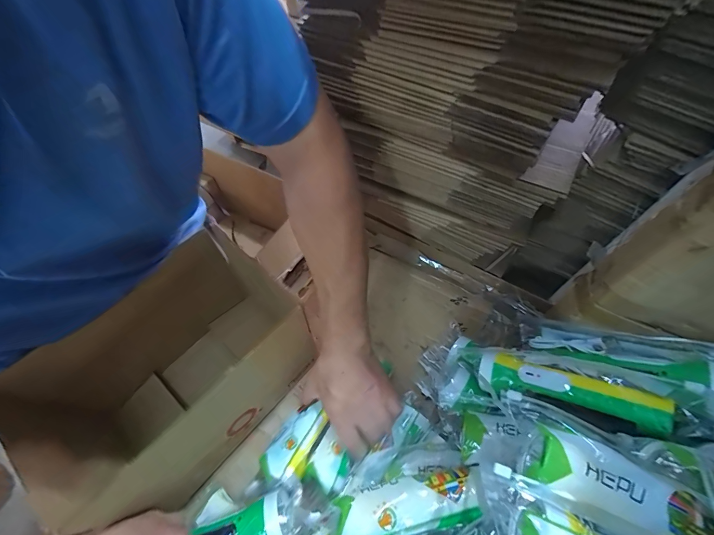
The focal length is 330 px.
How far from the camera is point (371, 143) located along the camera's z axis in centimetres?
43.1

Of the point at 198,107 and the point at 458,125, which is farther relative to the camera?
the point at 458,125

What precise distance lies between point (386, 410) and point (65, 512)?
0.317 m

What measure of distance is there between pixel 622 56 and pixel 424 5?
0.531 ft

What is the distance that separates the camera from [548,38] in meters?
0.261

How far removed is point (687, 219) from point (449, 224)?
0.865 ft

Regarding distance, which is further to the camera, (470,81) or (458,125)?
(458,125)

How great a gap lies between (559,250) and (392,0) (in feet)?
1.261

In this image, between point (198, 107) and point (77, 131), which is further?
point (198, 107)

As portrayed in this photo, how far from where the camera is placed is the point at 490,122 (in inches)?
12.28

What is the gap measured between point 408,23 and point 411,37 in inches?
0.44

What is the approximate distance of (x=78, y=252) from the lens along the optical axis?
0.832 ft

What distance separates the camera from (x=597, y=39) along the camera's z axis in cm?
24.5

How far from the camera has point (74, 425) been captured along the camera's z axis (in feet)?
1.388

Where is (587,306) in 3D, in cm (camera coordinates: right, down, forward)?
(24.8, 4.2, 35.8)

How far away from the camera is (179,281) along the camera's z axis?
539mm

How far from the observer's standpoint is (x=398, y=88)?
1.121ft

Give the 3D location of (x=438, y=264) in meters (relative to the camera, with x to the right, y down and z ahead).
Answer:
(0.148, -0.006, 0.608)

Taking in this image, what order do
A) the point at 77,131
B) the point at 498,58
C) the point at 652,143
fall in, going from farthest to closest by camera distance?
the point at 652,143, the point at 498,58, the point at 77,131

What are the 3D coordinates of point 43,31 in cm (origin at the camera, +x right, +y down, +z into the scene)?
(-15.0, -11.3, 16.0)

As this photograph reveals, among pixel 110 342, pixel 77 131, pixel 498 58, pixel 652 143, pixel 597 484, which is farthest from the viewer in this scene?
pixel 110 342

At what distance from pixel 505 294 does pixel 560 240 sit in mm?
141

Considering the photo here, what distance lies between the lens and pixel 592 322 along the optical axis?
36.5 centimetres
